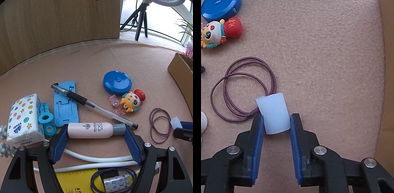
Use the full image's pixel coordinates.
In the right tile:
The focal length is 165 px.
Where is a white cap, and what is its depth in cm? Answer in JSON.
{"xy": [274, 117], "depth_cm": 11.8}
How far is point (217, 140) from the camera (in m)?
0.132
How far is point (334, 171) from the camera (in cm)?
6.2
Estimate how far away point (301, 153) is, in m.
0.077
